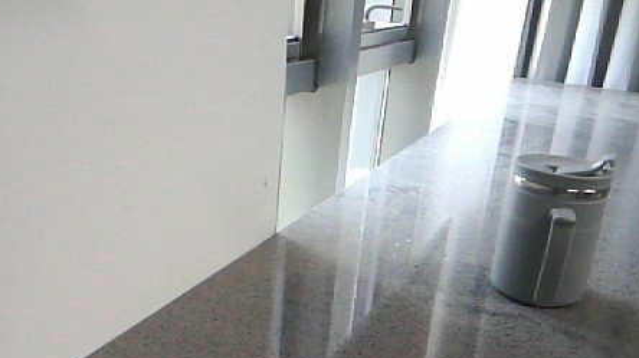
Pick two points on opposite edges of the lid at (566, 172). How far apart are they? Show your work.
True size ≈ 8.3 cm
Opposite edges: (515, 171), (610, 173)
Size in the image = √((610 − 515)² + (173 − 171)²) = 95 px
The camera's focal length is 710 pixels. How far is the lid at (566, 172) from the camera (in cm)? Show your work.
Distance from the camera = focal length × true size ÷ size in the image = 710 × 8.3 ÷ 95 = 62.0 cm
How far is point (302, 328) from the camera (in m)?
0.579
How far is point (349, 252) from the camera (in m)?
0.742
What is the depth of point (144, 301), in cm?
56.3
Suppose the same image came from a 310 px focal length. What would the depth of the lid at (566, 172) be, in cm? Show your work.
Distance from the camera = focal length × true size ÷ size in the image = 310 × 8.3 ÷ 95 = 27.1 cm
